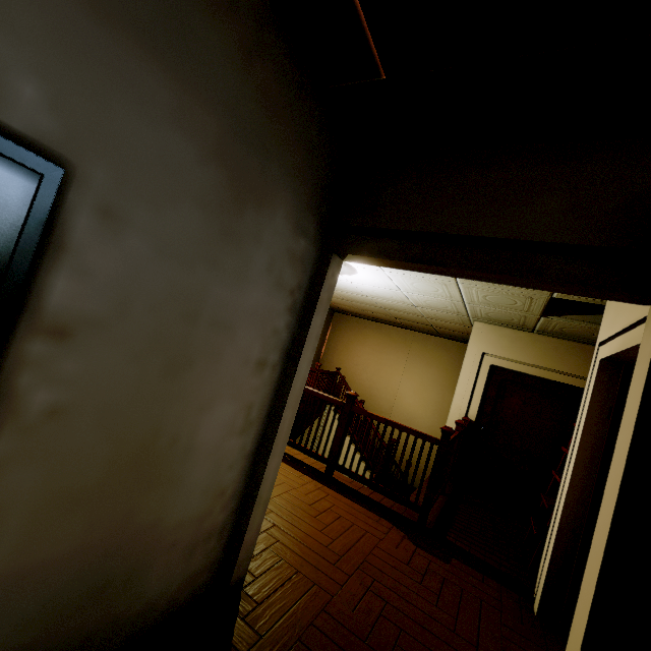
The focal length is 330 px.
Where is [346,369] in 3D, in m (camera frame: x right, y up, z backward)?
(0.69, -1.47, -10.82)

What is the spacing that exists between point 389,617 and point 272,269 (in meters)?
2.31

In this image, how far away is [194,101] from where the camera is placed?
45.1 inches

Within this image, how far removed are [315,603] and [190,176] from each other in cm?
246

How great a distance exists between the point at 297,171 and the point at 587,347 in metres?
5.65

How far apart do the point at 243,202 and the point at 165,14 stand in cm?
61

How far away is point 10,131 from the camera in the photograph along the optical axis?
786mm

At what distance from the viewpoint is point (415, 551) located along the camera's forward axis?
9.73 ft

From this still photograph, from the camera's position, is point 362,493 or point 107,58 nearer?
point 107,58

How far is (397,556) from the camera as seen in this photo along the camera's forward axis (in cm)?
279

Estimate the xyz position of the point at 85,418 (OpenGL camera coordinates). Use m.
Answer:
(-0.79, -0.31, -1.08)

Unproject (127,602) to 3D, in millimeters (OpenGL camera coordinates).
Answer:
(-846, -1186, -1393)

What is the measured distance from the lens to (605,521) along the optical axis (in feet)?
4.11

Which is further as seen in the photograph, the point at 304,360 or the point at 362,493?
the point at 362,493

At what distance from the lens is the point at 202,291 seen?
1.36 metres

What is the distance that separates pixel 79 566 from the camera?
1.18 metres

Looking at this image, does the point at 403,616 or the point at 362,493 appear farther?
the point at 362,493

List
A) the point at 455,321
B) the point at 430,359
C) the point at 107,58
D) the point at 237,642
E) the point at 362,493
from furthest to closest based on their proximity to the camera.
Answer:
the point at 430,359, the point at 455,321, the point at 362,493, the point at 237,642, the point at 107,58

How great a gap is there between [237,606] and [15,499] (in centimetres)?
144

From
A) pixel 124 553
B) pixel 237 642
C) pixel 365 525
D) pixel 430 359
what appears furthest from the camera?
pixel 430 359

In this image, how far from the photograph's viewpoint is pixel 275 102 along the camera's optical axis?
4.76 ft

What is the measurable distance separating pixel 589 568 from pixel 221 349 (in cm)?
176

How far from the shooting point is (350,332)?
36.2 ft
